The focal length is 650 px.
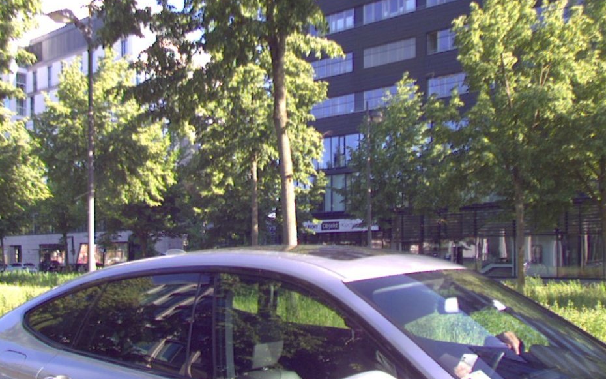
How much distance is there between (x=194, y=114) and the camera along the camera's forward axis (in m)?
11.9

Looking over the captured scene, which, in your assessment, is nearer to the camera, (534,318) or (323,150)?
(534,318)

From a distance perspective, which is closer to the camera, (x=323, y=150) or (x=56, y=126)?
(x=323, y=150)

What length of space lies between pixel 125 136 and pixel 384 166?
41.7ft

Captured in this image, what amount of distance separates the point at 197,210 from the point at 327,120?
55.6 ft

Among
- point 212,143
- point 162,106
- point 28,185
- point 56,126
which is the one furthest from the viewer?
point 28,185

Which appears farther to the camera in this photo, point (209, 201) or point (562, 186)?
point (209, 201)

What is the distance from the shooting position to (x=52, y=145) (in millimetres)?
31176

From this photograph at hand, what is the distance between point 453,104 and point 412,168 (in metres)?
13.4

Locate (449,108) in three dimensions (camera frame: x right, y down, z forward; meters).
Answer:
(4.10, -2.20, 19.28)

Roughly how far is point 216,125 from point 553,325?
83.6 feet

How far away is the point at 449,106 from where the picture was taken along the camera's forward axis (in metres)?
19.5

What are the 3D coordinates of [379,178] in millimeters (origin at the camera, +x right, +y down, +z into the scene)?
(3743, -498, 33359)

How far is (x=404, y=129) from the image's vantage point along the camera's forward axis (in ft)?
111

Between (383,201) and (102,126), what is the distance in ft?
47.3

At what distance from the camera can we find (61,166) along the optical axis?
101ft

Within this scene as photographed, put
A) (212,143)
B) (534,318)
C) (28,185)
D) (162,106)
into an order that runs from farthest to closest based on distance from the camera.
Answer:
(28,185), (212,143), (162,106), (534,318)

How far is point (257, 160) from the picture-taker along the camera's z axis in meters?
26.0

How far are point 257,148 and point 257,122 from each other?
95cm

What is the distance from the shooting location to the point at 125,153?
29758mm

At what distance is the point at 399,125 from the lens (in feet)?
111

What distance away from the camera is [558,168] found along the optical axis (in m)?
29.1

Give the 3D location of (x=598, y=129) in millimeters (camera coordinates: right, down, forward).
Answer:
(7827, -1499, 18522)
